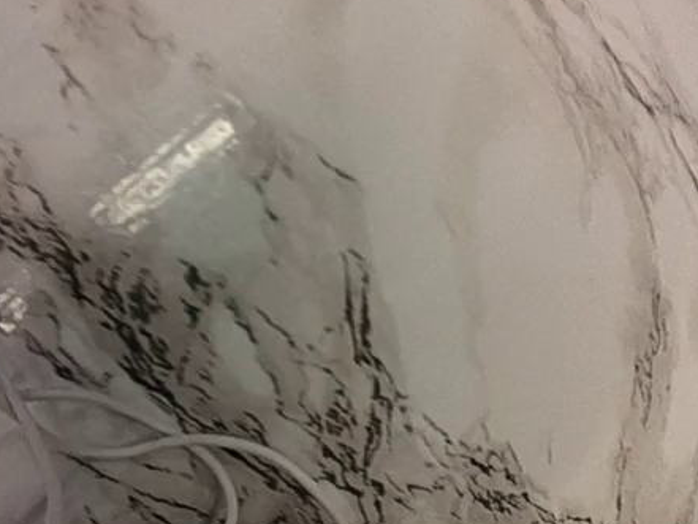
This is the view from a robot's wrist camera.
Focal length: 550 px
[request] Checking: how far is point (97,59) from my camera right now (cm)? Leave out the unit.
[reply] 8.1
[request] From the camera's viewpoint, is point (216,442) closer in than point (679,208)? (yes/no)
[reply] Yes
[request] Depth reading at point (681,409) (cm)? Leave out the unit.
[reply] 15.6
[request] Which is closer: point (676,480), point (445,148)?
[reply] point (445,148)
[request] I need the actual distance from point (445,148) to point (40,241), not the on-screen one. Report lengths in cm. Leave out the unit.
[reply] 8.0
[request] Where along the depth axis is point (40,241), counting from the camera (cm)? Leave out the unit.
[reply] 7.6
